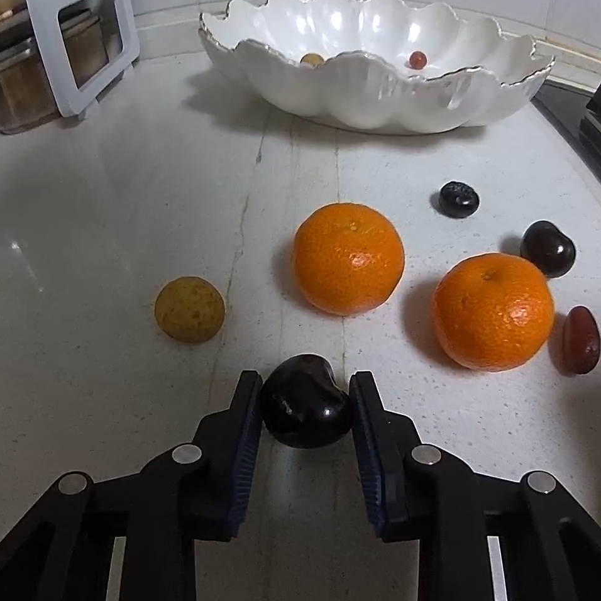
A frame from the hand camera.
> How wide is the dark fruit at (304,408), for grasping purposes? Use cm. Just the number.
2.3
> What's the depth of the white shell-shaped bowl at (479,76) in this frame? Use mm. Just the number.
166
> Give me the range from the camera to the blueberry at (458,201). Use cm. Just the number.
18.9
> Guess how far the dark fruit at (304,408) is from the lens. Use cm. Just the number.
10.2
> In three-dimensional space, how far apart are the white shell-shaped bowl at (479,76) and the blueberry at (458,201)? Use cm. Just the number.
7.0
